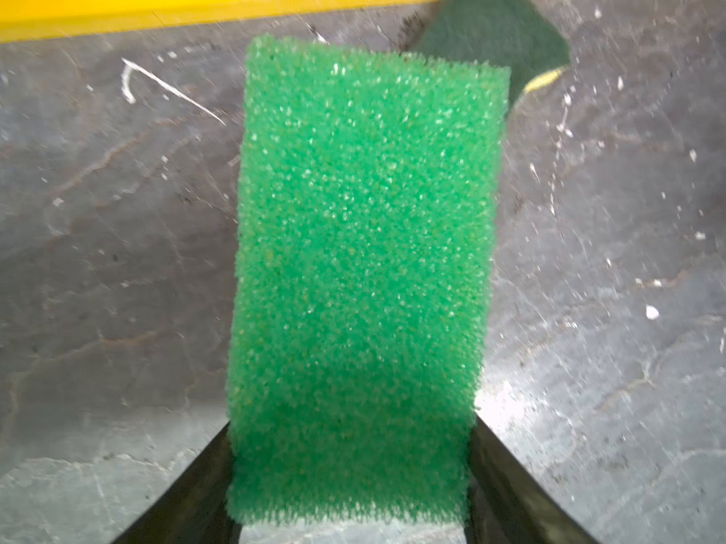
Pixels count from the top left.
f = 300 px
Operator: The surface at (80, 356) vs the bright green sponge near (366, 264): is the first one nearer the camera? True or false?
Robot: False.
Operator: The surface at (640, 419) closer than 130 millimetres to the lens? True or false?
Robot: False.
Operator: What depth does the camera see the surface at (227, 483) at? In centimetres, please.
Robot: 7.6
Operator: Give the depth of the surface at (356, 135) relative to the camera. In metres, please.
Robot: 0.074
